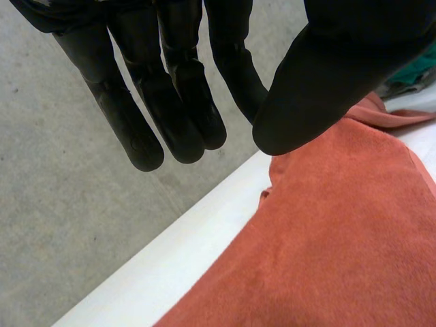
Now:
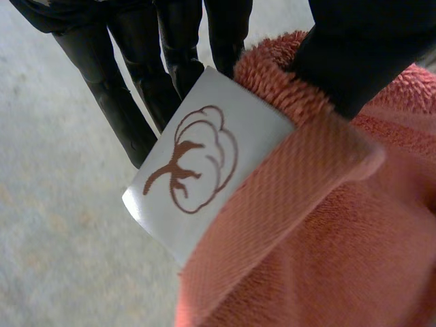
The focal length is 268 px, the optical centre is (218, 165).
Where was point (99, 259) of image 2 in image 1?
[3, 193]
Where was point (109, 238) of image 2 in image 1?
[18, 172]
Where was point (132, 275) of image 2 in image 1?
[43, 213]
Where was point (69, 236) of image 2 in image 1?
out of view
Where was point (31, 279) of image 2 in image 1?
out of view
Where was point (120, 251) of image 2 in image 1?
[31, 186]
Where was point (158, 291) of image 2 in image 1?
[71, 231]
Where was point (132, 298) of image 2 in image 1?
[40, 235]
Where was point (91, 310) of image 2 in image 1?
out of view
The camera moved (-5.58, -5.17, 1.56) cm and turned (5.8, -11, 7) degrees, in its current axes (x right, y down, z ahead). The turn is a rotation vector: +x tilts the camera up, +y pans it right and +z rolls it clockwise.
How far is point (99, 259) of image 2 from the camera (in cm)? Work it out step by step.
In image 1: (3, 193)
Lens distortion: small
Without the rotation = (3, 193) rotated by (-5.8, 11, -7) degrees = (80, 236)
Shift in y = 236 − 259 = -23 px
Pixels from centre = 236 − 165 = 71 px
Depth = (focal length × move down − pixels from centre × move ahead) / shift = (268 × (-5.17) − 71 × 1.56) / (-23) = (-1385.56 − 110.76) / (-23) = -1496.32 / (-23) = 65.1 cm
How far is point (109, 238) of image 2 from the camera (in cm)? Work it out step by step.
In image 1: (18, 172)
Lens distortion: small
Without the rotation = (18, 172) rotated by (-5.8, 11, -7) degrees = (91, 216)
Shift in y = 216 − 238 = -22 px
Pixels from centre = 216 − 165 = 51 px
Depth = (focal length × move down − pixels from centre × move ahead) / shift = (268 × (-5.17) − 51 × 1.56) / (-22) = (-1385.56 − 79.56) / (-22) = -1465.12 / (-22) = 66.6 cm
